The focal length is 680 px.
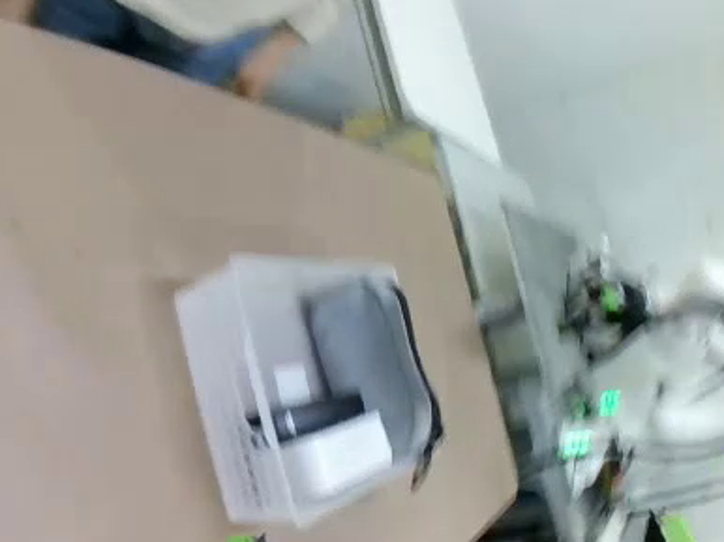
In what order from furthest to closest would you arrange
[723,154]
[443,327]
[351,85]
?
[723,154] > [351,85] > [443,327]

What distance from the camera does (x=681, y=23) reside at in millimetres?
2834

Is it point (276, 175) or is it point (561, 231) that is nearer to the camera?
point (276, 175)

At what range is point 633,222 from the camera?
3234 mm

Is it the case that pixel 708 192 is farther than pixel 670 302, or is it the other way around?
pixel 708 192

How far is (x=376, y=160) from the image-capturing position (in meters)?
0.981

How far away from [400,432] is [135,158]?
1.177 feet

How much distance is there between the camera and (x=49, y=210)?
45.8 centimetres

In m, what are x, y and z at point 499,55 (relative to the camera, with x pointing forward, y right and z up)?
(3.074, 0.637, 1.031)

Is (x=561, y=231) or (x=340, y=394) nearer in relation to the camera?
(x=340, y=394)

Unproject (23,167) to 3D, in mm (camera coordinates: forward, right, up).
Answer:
(446, -244, 78)

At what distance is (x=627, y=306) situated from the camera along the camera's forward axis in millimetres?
978

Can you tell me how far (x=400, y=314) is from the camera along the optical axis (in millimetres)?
679

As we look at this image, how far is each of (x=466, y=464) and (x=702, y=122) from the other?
282.8 cm

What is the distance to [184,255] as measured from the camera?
0.573 m

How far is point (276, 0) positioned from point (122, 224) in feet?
1.011

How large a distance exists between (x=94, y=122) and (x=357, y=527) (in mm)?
466

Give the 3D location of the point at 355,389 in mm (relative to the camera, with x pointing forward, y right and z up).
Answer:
(676, -7, -118)

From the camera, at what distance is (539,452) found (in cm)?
199.1

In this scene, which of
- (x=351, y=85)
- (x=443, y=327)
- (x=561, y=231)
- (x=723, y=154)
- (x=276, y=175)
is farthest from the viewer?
(x=723, y=154)

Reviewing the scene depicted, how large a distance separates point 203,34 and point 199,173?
182 mm

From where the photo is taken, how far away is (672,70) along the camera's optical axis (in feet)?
10.300

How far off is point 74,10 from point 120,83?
0.531 feet
